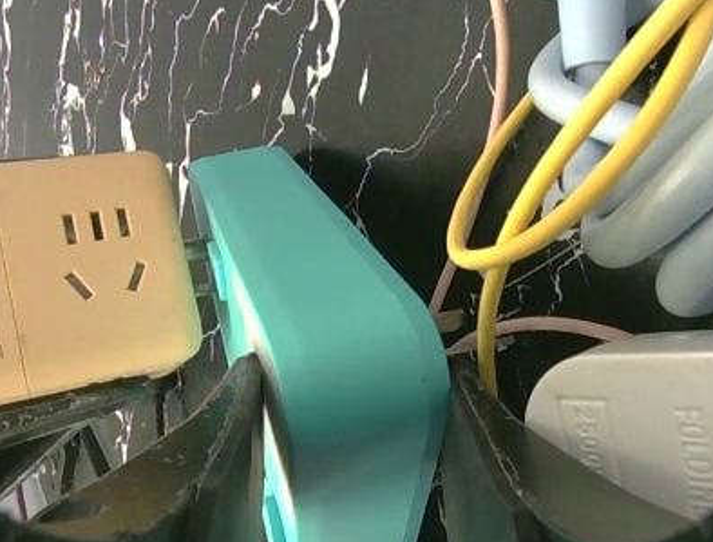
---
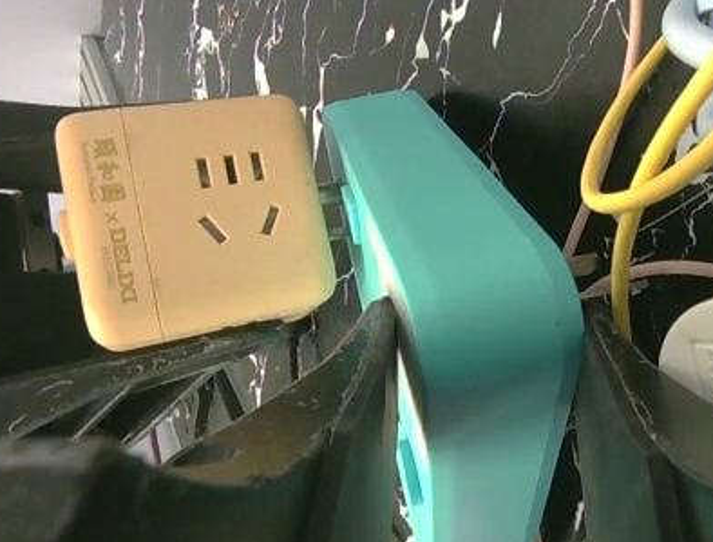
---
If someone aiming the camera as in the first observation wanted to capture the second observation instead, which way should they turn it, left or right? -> Left
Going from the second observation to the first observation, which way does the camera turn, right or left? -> Right
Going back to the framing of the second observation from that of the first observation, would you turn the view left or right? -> Left
